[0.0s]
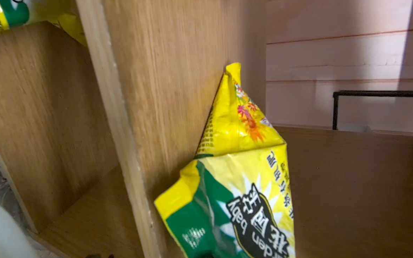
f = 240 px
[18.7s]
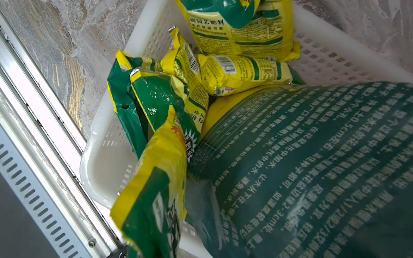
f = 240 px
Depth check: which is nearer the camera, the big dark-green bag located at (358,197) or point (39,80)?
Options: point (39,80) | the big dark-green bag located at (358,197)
the big dark-green bag located at (358,197)
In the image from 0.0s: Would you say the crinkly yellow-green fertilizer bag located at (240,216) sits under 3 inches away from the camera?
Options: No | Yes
No
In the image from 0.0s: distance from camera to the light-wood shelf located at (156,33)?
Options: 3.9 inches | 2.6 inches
3.9 inches
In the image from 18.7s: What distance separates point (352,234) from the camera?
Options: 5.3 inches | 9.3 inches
5.3 inches
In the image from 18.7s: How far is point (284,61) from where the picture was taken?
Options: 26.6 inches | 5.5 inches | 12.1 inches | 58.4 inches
12.1 inches
